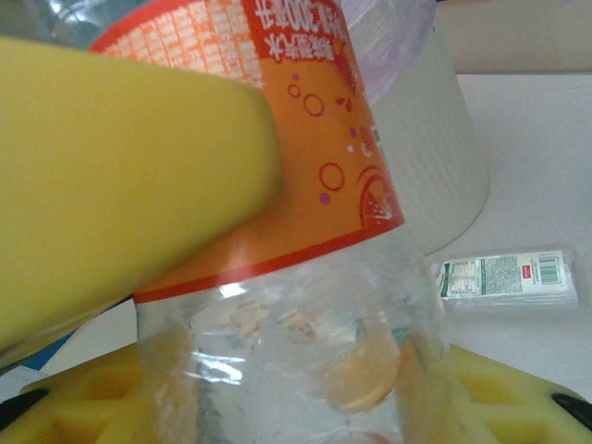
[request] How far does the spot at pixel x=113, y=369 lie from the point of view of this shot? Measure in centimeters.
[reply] 6.7
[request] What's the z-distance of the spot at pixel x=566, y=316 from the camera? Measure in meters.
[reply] 0.336
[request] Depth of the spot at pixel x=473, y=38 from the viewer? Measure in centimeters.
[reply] 61.5
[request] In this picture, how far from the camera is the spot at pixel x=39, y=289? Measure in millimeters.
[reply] 35
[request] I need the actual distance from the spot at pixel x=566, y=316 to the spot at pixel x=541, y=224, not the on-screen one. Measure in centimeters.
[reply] 11.2
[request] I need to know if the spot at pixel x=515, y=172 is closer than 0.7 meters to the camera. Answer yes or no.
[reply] Yes
